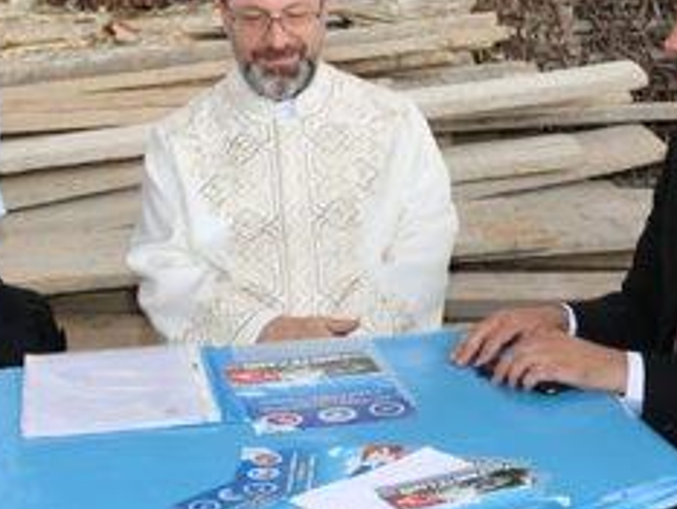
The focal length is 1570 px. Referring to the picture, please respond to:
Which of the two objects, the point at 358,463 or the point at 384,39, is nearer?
the point at 358,463

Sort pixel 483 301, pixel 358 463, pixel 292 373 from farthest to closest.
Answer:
pixel 483 301
pixel 292 373
pixel 358 463

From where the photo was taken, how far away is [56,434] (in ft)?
9.31

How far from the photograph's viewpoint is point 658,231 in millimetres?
3934

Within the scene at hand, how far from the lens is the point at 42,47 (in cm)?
1214

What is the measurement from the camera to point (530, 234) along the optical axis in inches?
264

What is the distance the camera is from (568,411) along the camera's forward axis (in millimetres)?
2907

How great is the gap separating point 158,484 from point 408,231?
1748mm

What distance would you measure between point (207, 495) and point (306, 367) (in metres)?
0.74

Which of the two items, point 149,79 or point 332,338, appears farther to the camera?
point 149,79

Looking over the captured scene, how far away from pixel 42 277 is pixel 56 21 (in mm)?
8664

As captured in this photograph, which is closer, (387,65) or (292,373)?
(292,373)

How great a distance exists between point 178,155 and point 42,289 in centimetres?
221

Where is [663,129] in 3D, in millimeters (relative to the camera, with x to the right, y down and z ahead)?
(1818, -698, 8724)

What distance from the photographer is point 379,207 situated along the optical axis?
4.19m

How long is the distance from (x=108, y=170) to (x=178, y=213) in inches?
121

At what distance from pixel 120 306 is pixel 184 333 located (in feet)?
8.49

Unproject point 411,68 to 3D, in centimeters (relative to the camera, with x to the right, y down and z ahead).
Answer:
(40, -103, 867)

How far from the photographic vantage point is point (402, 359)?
328 centimetres

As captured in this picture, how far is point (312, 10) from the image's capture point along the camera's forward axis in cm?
405

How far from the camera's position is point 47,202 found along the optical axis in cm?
706

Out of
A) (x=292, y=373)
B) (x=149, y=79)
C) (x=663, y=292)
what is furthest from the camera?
(x=149, y=79)

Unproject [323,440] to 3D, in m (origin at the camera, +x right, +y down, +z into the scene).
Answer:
(-0.02, 0.32, 2.75)
